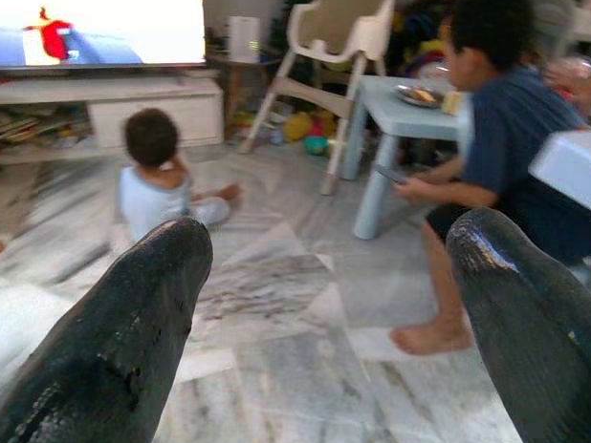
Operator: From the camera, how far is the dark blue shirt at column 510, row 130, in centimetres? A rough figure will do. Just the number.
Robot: 80
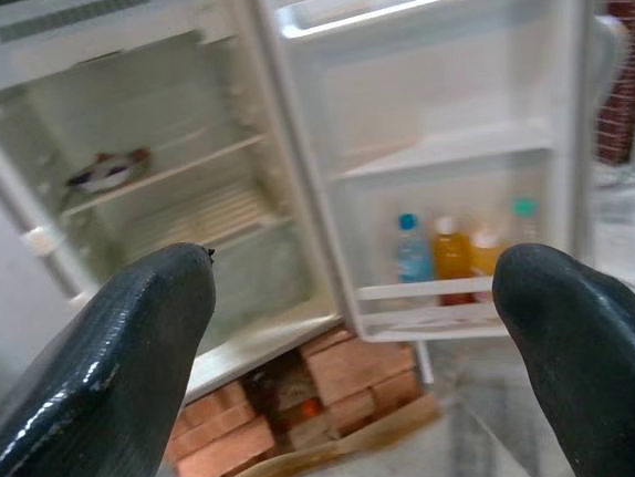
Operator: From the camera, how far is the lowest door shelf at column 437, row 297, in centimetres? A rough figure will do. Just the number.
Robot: 79
